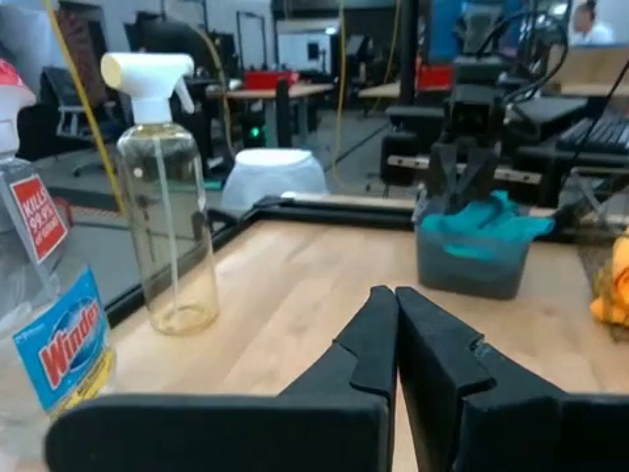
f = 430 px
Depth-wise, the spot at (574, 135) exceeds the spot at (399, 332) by 89.3 cm.
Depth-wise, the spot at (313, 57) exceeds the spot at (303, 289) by 498.8 cm.
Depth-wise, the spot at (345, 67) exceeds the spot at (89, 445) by 525.2 cm.
